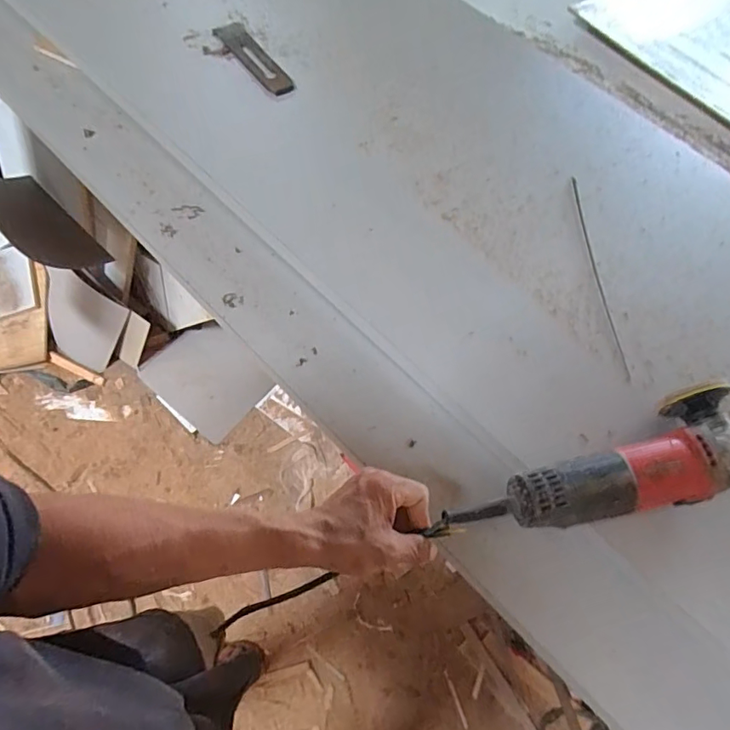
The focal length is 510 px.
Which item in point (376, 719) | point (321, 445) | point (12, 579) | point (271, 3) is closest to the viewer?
point (12, 579)

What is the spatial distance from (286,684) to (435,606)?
380mm

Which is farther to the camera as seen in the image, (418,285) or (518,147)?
(518,147)

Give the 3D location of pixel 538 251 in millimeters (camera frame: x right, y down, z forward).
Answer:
(227, -149, 670)

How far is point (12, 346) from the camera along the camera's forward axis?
138.9 centimetres

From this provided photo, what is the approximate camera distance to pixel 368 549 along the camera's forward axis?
1.388ft

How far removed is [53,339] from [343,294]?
114.2cm

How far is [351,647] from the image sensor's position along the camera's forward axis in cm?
118.0

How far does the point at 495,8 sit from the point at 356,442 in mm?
1153

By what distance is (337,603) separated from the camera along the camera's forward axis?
1.230 metres

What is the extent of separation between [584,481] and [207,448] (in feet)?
3.613

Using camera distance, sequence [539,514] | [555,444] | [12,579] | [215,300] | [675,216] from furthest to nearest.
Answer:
1. [675,216]
2. [215,300]
3. [555,444]
4. [539,514]
5. [12,579]

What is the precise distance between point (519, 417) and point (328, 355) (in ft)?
0.739

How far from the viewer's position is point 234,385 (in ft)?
4.650

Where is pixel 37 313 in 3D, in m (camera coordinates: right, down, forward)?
(-0.913, -0.143, 1.424)

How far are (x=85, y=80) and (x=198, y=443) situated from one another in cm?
88.3

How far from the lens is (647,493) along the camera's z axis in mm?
470

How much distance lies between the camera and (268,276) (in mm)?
636

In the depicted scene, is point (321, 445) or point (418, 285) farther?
point (321, 445)

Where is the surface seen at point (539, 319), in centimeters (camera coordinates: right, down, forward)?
(21.1, -5.5, 61.7)

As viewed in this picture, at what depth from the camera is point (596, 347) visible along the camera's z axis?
607 mm

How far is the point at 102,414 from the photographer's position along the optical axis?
4.556 feet

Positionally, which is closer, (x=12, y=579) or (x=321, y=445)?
(x=12, y=579)
